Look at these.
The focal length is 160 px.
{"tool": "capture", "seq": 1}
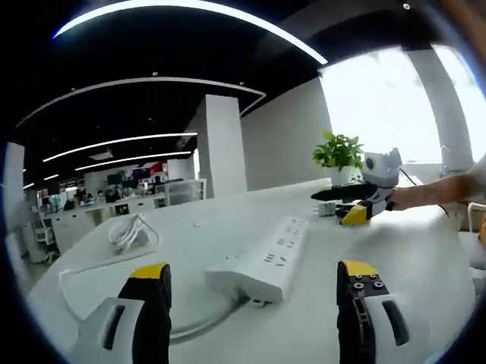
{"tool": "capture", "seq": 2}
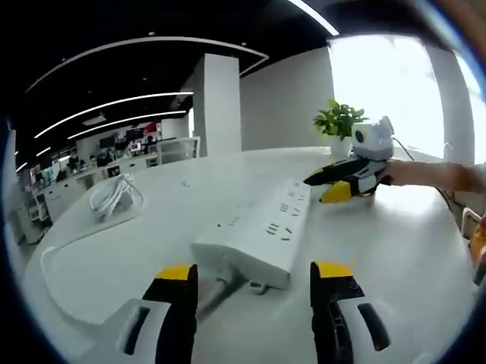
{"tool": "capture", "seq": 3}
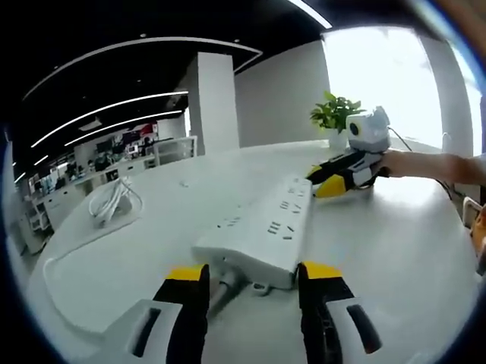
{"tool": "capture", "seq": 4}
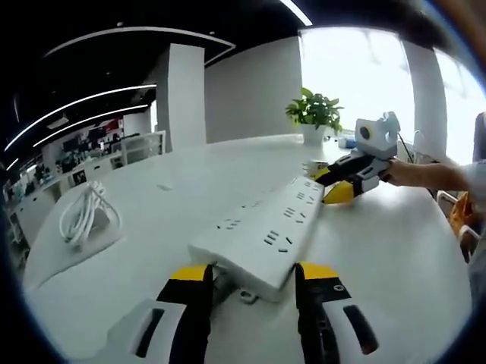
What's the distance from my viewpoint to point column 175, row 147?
about 266.0 cm
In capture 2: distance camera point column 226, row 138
about 306.4 cm
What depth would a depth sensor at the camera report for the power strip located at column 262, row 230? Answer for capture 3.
about 13.0 cm
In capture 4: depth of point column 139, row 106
about 394.2 cm
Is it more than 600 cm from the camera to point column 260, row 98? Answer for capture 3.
no
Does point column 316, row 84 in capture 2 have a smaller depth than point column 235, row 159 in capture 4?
no
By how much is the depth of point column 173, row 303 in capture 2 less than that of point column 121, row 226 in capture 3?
14.5 cm
